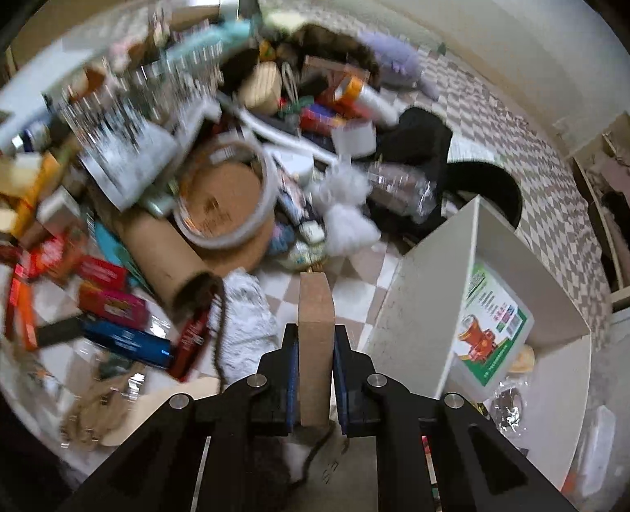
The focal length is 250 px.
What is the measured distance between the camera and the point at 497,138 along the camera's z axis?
1.585ft

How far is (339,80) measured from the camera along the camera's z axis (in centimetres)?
27.5

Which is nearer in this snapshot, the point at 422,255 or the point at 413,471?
the point at 413,471

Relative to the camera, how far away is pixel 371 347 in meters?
0.193

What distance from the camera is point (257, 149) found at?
17.2cm

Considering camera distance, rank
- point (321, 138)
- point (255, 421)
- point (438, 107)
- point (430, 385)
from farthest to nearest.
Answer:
point (438, 107) → point (321, 138) → point (430, 385) → point (255, 421)

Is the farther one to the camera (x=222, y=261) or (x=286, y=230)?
(x=286, y=230)

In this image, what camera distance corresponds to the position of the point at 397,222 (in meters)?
0.242

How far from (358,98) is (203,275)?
26.2 centimetres

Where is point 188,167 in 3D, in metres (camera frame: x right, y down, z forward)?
(-0.104, -0.074, 0.181)

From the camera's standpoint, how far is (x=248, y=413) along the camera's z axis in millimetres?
60

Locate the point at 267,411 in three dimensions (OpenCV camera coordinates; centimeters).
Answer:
(-1.4, 4.6, 6.4)

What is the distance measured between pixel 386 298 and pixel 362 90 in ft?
0.801

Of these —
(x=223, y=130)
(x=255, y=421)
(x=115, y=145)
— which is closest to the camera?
(x=255, y=421)

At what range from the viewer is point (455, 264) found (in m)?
0.141

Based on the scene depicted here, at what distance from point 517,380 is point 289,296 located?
295mm

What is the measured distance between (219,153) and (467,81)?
916mm

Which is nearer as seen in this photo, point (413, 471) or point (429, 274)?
point (413, 471)

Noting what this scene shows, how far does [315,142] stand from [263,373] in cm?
24.1

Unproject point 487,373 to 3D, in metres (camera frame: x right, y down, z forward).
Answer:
(0.124, 0.083, 0.136)

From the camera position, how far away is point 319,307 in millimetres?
110

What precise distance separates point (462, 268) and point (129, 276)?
0.780 ft

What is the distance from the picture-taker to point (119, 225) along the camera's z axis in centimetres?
15.8
